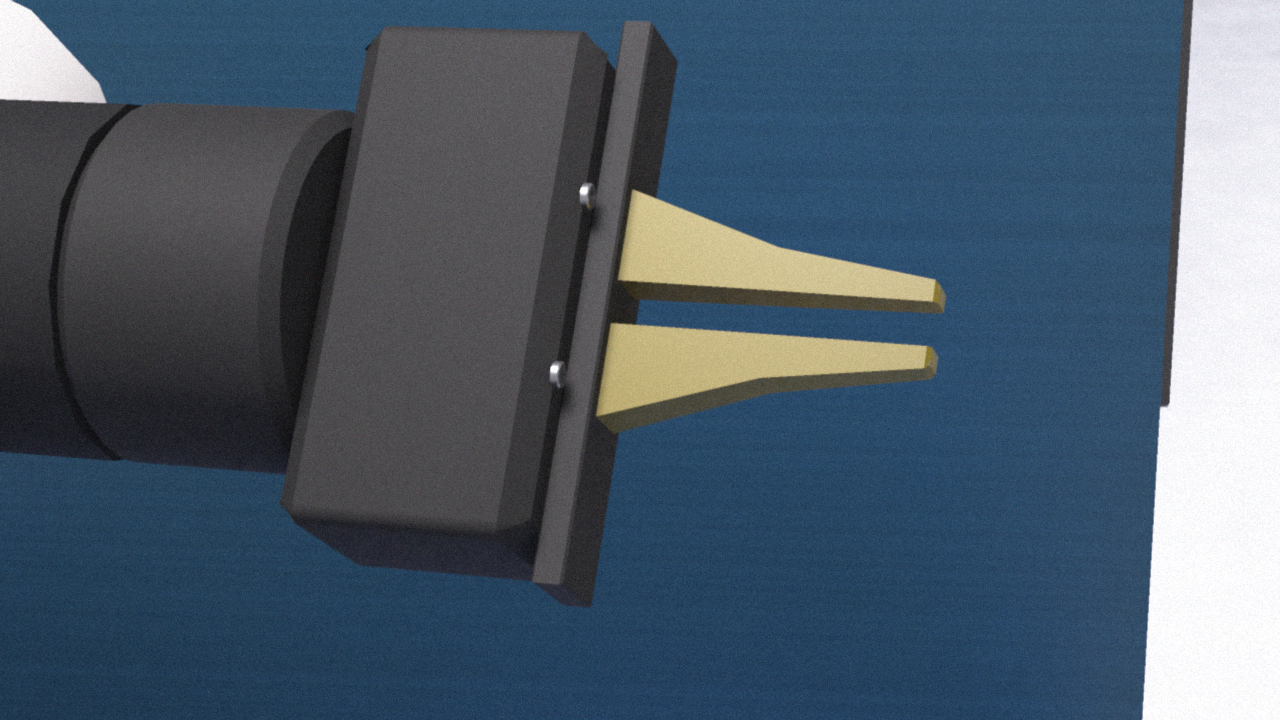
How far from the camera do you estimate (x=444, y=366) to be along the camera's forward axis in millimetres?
515

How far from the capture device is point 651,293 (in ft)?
1.737

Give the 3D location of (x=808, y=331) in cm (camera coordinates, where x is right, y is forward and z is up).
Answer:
(4.9, 84.2, 0.8)

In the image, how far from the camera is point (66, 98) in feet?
1.942

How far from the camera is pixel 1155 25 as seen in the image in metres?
0.782

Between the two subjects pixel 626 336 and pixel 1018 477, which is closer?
pixel 626 336

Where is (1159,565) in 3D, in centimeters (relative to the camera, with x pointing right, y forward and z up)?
(39.0, 216.4, -15.4)

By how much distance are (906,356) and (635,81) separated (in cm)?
7.4

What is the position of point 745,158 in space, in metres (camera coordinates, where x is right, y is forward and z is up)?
(0.030, 0.816, 0.057)

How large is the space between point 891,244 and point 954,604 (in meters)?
0.126

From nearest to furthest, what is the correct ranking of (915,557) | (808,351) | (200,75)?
(808,351), (200,75), (915,557)

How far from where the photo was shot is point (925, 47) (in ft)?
2.601

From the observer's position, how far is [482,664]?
3.006 ft

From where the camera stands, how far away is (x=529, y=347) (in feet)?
1.678

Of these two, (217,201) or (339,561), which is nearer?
(217,201)

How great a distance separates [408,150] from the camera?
530mm

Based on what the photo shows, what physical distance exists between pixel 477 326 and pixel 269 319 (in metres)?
0.037

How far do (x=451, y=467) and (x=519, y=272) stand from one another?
3.7cm

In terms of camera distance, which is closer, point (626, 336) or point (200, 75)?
point (626, 336)

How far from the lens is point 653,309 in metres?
0.844

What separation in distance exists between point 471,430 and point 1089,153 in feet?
1.113

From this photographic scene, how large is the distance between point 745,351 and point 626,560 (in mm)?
381

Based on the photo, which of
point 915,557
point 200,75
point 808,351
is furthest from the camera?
point 915,557
